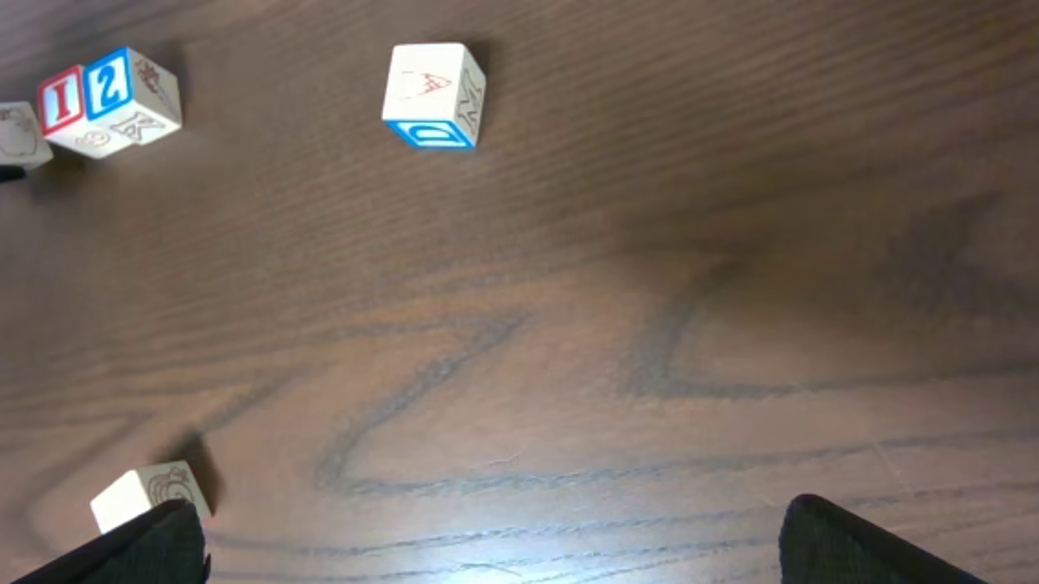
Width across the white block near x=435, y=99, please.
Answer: about 0.039 m
